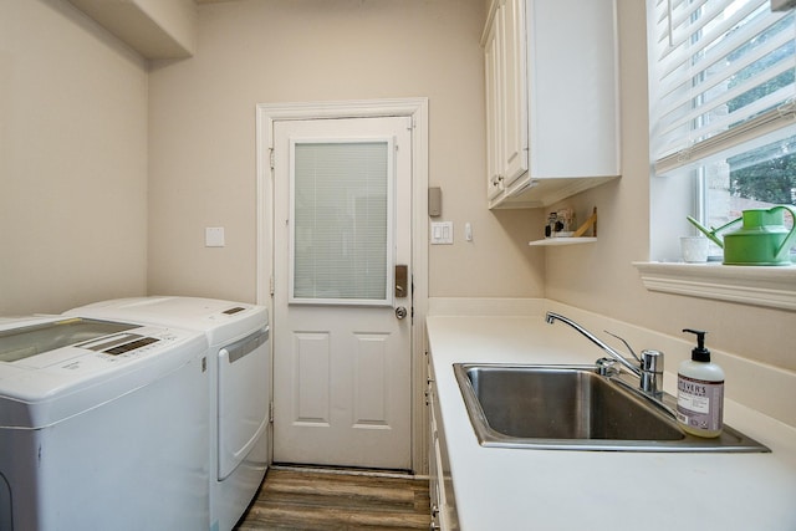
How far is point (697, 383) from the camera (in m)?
0.620
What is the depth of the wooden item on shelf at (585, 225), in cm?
135.5
